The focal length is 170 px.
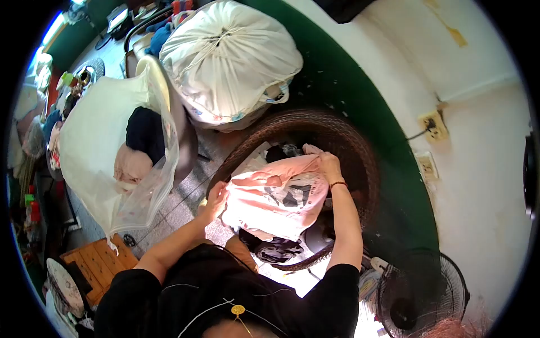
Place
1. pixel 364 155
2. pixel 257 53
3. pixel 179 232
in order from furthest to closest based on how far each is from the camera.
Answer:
pixel 364 155
pixel 257 53
pixel 179 232

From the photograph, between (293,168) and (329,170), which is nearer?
(329,170)

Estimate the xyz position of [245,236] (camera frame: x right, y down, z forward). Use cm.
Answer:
(-13.1, 29.1, 78.1)

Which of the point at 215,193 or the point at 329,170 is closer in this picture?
the point at 215,193

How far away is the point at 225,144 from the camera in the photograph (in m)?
1.22

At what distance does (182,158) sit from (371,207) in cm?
81.6

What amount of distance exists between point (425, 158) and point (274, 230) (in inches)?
26.16

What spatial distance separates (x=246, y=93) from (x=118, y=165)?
2.019ft

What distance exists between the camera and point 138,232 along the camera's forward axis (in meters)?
1.13

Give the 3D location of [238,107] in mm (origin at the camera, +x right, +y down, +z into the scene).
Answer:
(-116, -224, 537)

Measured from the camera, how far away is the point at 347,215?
40.0cm

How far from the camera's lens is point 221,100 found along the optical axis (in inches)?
19.86

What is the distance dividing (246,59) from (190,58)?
0.19 m

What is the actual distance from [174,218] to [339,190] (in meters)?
1.25

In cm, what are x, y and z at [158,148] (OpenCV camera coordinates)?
(-44.7, -10.6, 56.4)

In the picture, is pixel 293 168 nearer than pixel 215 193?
No

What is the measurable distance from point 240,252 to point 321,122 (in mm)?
591

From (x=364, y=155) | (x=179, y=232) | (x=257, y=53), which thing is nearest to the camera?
(x=179, y=232)

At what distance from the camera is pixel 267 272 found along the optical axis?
1.30m

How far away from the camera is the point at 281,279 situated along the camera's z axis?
1225 millimetres

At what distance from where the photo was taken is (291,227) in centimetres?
72.6

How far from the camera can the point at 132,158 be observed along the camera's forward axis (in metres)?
0.53

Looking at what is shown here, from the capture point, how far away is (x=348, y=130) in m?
0.60
